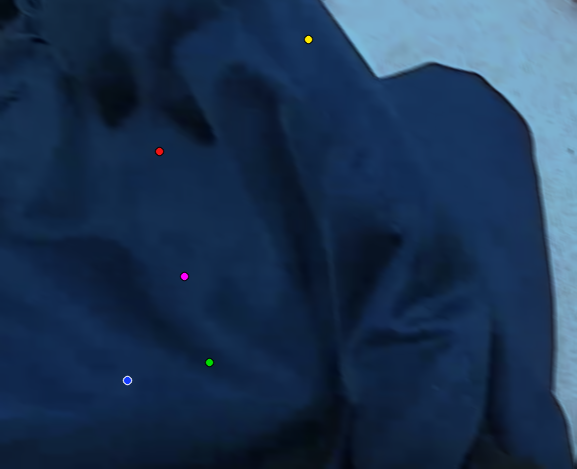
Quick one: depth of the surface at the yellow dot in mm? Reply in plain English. 132 mm.
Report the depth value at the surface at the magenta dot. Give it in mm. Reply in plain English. Depth: 152 mm.
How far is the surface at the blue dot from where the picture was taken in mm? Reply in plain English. Approximately 147 mm.
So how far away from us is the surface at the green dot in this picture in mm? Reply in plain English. Estimated at 144 mm.
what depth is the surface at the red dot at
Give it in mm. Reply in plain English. Looks like 165 mm.
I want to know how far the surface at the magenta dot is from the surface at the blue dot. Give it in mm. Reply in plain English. My estimate is 34 mm.
